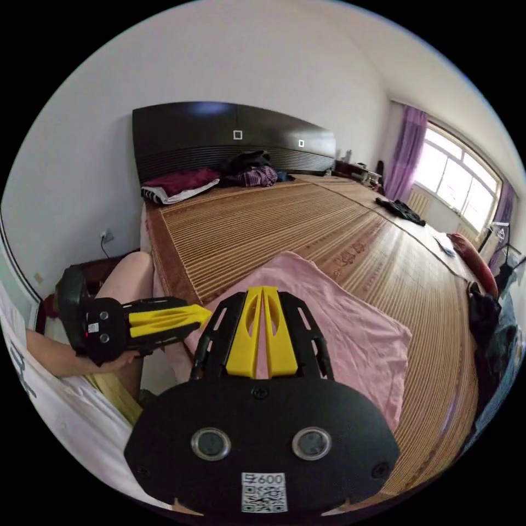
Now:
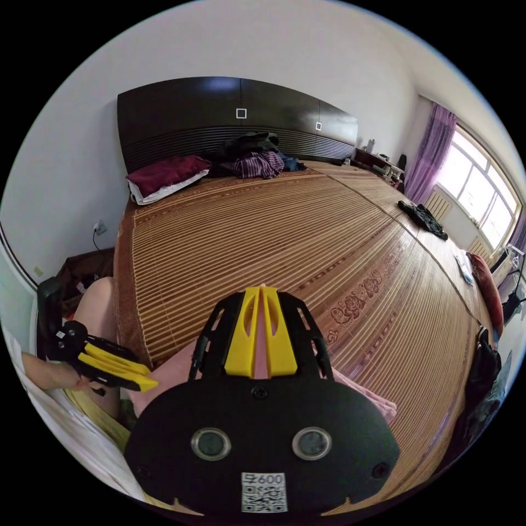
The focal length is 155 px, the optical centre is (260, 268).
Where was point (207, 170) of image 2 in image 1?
[218, 179]
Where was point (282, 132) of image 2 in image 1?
[272, 150]
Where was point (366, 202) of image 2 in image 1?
[347, 200]
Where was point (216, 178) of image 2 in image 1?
[224, 187]
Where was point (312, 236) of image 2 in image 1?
[308, 221]
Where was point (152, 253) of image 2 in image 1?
[187, 232]
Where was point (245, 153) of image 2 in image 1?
[246, 167]
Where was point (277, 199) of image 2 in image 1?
[276, 200]
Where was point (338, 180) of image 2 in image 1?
[323, 186]
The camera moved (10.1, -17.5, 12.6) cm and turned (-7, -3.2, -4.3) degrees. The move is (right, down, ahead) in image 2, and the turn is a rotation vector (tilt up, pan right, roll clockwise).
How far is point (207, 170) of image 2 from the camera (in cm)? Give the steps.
In image 1: (218, 179)
Lens distortion: too large to triangulate
Depth ≈ 68.1 cm
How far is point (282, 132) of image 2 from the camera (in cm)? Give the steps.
In image 1: (272, 150)
Lens distortion: too large to triangulate
Depth ≈ 112.3 cm
